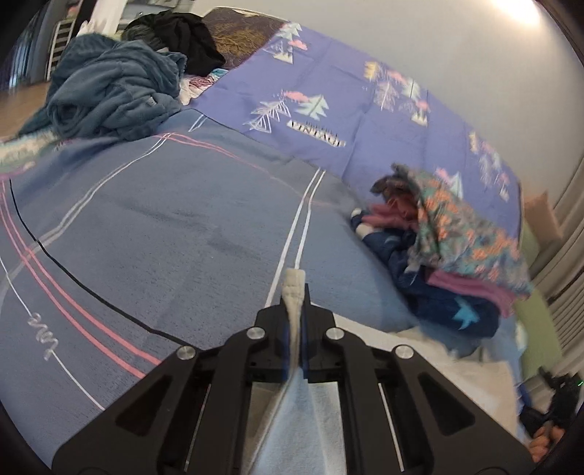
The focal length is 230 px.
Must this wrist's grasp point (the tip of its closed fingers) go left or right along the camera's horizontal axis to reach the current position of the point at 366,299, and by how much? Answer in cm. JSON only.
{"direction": "right", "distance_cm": 6.9}

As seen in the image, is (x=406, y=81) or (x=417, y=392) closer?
(x=417, y=392)

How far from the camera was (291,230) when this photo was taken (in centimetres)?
23.2

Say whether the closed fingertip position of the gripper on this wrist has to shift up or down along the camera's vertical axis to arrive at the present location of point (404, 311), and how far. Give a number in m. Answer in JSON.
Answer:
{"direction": "down", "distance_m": 0.048}

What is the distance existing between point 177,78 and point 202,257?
0.580 meters

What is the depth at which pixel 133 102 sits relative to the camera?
0.332m

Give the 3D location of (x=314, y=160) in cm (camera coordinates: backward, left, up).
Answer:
(-50.6, -5.1, 16.6)

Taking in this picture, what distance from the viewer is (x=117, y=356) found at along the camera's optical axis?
9.7 centimetres

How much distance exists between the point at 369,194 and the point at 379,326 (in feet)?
1.252

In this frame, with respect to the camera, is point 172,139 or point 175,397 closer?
point 175,397

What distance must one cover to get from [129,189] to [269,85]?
622 mm

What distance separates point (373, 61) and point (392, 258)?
3.153 feet

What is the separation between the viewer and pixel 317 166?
0.498 meters

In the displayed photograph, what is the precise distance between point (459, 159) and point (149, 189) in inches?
40.11

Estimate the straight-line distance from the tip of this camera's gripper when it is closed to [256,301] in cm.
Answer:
4.0

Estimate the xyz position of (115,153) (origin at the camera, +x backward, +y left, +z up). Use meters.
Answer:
(-0.309, 0.335, 0.150)

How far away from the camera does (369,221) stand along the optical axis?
14.89 inches

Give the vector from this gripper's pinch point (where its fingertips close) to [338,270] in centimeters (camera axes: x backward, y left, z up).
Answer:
(-7.9, -4.4, -0.2)

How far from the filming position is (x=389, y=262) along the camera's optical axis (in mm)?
258

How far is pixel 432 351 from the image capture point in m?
0.177

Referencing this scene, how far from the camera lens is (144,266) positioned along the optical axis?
0.160 metres

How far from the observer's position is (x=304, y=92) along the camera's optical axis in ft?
2.190

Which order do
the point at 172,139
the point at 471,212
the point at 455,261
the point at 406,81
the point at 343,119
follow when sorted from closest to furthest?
the point at 455,261, the point at 471,212, the point at 172,139, the point at 343,119, the point at 406,81

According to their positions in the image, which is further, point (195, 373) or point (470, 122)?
point (470, 122)

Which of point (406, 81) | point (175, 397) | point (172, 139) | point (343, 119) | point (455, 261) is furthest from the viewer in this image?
point (406, 81)

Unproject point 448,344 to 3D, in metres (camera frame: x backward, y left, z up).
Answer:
(-0.194, -0.185, -0.133)

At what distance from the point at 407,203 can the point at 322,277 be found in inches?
7.15
